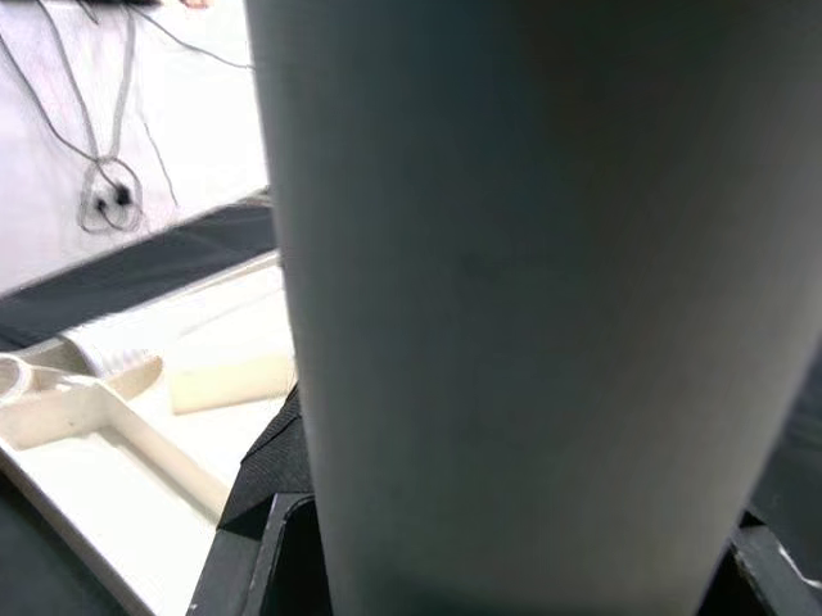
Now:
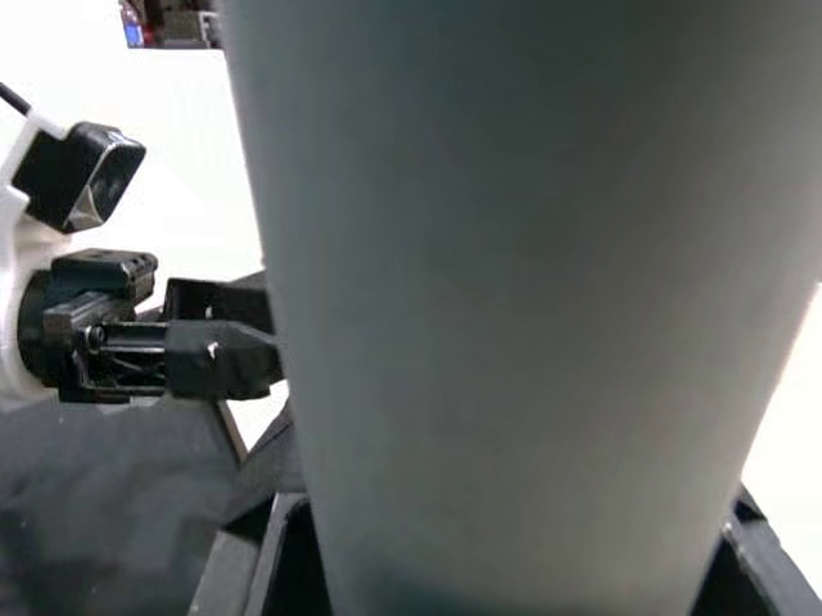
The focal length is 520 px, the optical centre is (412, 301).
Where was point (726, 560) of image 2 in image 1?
on the gripper
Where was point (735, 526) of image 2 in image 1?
on the gripper
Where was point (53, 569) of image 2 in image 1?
out of view
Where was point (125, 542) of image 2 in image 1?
out of view
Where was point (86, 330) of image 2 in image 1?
out of view
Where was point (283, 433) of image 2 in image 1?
on the gripper
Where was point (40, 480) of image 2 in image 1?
out of view
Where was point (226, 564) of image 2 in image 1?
on the gripper
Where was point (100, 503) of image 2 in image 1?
out of view
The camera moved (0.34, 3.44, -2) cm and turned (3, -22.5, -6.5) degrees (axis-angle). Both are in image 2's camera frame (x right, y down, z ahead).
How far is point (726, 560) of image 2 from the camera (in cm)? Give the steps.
Same point in image 1: it moves with the camera, so can't triangulate
Depth ≈ 6.4 cm
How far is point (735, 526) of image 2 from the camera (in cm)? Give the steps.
Same point in image 1: it moves with the camera, so can't triangulate
Depth ≈ 6.5 cm
